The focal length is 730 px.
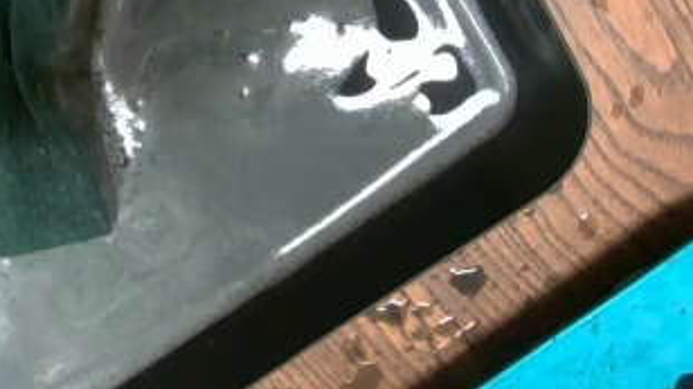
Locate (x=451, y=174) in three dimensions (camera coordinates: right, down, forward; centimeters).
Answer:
(3.4, -0.7, 24.7)

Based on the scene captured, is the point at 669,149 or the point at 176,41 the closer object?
the point at 176,41

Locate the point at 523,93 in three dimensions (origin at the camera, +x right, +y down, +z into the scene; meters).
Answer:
(0.057, -0.033, 0.240)

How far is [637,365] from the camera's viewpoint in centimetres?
30.4

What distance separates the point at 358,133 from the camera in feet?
0.79

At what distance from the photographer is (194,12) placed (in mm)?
214

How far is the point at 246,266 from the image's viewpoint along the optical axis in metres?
0.25

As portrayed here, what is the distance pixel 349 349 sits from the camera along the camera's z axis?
10.93 inches

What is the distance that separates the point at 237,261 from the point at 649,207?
0.16 meters

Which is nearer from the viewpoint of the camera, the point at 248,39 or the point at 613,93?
the point at 248,39

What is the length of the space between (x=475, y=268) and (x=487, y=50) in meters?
0.08

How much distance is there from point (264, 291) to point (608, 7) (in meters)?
0.15

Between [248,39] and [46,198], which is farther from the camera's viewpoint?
[248,39]

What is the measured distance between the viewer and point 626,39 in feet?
0.83

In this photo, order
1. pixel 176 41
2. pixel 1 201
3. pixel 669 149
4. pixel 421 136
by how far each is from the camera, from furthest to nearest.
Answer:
pixel 669 149, pixel 421 136, pixel 176 41, pixel 1 201

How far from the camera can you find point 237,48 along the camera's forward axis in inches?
8.68

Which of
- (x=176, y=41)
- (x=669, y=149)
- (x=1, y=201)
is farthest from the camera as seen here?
(x=669, y=149)

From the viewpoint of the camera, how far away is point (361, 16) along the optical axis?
22.5 cm

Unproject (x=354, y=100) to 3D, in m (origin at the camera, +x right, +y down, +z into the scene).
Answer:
(0.002, -0.031, 0.235)

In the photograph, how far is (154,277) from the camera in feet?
0.80

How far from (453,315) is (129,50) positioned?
0.503 ft

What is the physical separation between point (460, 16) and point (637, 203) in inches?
4.17
